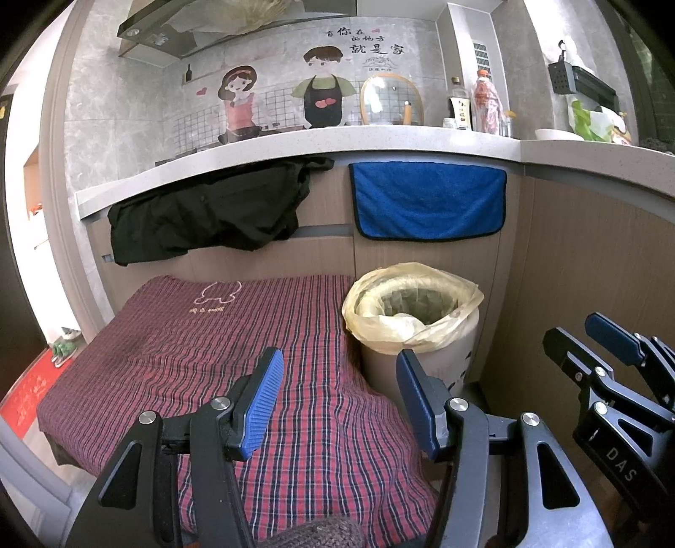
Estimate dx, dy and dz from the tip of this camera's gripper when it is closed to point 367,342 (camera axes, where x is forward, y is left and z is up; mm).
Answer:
(267, -45, -56)

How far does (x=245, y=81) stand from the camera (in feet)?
2.789

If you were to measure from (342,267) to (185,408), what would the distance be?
445 mm

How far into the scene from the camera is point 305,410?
27.9 centimetres

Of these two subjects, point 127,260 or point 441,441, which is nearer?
point 441,441

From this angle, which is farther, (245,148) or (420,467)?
(245,148)

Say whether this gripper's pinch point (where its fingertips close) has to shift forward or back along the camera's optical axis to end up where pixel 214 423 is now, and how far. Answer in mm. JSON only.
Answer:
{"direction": "back", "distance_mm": 70}

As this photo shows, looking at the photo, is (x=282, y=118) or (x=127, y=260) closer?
(x=127, y=260)

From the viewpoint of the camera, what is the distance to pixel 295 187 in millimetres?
479

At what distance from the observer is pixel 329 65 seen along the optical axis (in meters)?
0.816

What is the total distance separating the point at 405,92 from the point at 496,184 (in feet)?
2.145

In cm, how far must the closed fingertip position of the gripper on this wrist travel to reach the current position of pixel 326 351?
25.5

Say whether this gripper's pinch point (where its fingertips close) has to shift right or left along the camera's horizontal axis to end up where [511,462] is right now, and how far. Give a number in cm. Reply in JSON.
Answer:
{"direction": "right", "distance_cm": 5.5}

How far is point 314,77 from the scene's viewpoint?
33.29 inches

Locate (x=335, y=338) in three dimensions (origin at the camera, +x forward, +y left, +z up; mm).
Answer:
(405, 5, -85)

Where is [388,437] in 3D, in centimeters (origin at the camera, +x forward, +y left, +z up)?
(30.3, -6.7, -20.8)

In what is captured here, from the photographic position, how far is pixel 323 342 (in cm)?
39.5

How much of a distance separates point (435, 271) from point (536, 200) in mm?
299

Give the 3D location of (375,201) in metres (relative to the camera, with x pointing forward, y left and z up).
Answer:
(0.517, -0.076, 0.172)

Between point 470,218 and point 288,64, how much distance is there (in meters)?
1.010

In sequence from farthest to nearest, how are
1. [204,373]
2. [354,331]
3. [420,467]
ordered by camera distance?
[354,331] → [204,373] → [420,467]

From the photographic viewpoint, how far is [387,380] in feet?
1.413

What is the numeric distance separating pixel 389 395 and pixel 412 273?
10.70 inches

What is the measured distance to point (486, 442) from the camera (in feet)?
0.175

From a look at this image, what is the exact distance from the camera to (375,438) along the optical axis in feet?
0.955

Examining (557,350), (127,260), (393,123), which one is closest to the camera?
(557,350)

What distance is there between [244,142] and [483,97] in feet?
2.403
